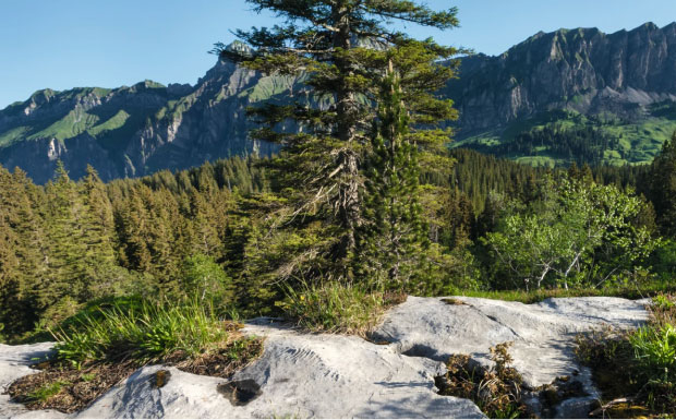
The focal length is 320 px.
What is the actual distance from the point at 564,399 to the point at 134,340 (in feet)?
18.9

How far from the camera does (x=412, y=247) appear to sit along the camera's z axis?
9.62m

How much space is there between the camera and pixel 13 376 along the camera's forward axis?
4.42 meters

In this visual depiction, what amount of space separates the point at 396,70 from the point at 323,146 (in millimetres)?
3531

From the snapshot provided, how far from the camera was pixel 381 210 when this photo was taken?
372 inches

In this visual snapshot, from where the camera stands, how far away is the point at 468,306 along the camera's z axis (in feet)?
19.3

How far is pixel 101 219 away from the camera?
51969 millimetres

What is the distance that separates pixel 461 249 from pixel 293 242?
46508 millimetres

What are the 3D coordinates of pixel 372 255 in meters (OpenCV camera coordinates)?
(1.04, 1.39, 9.66)

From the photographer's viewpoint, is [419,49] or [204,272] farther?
[204,272]

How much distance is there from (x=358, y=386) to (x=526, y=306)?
15.4 feet

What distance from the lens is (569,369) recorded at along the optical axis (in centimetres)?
399

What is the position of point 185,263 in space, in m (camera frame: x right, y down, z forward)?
(-20.31, 7.14, 42.56)

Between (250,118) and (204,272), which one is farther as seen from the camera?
(204,272)

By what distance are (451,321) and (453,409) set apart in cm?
211

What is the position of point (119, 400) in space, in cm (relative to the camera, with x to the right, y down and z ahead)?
(-254, 221, 370)

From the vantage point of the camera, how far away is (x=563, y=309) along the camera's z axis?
6.30 m

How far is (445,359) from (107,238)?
49369 millimetres

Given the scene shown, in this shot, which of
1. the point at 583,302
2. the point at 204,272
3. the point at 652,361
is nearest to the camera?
the point at 652,361

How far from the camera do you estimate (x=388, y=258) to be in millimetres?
9602

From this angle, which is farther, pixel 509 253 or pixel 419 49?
pixel 509 253

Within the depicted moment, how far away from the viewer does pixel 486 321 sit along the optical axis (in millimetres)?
5215

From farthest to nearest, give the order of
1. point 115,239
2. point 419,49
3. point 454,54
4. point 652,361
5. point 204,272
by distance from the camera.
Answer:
point 115,239, point 204,272, point 454,54, point 419,49, point 652,361
